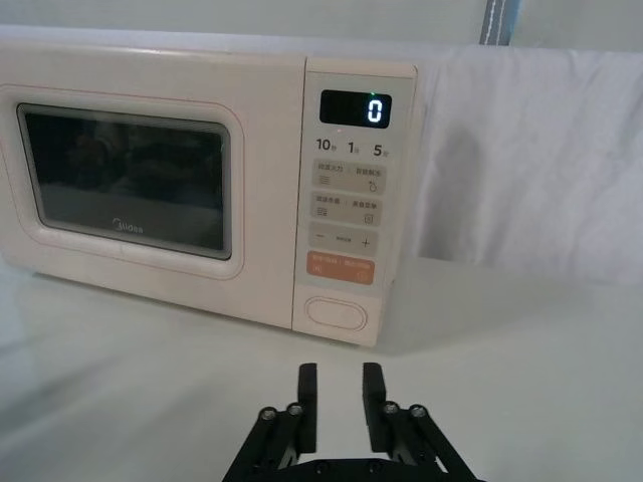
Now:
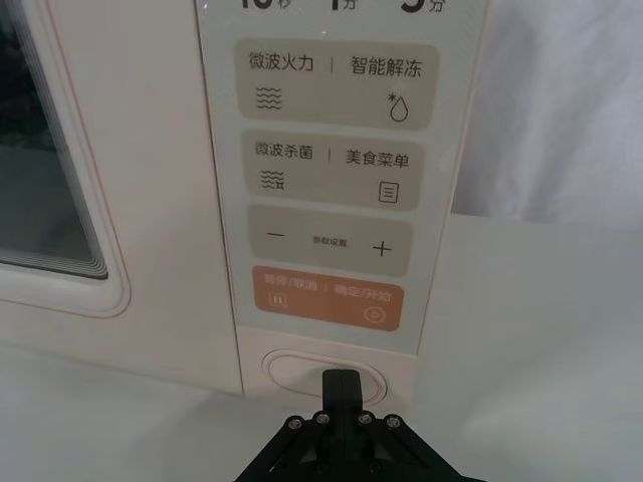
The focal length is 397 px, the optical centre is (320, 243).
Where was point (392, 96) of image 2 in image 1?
[370, 182]
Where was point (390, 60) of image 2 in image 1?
[369, 170]
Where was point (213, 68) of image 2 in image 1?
[304, 168]
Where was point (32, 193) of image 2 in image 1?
[204, 213]
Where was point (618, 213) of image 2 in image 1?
[545, 266]
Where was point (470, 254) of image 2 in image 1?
[432, 280]
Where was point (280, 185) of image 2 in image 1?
[325, 214]
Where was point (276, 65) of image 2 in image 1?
[328, 168]
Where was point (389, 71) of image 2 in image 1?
[369, 173]
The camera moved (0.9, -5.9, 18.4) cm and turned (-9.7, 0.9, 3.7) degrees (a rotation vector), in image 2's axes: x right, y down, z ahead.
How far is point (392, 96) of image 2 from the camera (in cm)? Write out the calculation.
Match in image 1: (370, 182)
Lens distortion: small
Corrected for the turn = (370, 182) rotated by (9.7, -0.9, -3.7) degrees = (359, 108)
Shift in x = 359 - 392 = -33 px
Pixels from centre = 359 - 320 = 39 px
Depth = (focal length * move right - pixels from centre * move ahead) / shift = (397 * 0.9 - 39 * 18.4) / (-33) = (357.3 - 717.6) / (-33) = -360.3 / (-33) = 10.9 cm
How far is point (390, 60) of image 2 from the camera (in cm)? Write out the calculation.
Match in image 1: (369, 170)
Lens distortion: small
Corrected for the turn = (369, 170) rotated by (9.7, -0.9, -3.7) degrees = (358, 95)
Shift in y = 95 - 60 = 35 px
Pixels from centre = 95 - 243 = -148 px
Depth = (focal length * move down - pixels from centre * move ahead) / shift = (397 * (-5.9) - (-148) * 18.4) / 35 = (-2342.3 - (-2723.2)) / 35 = 380.9 / 35 = 10.9 cm
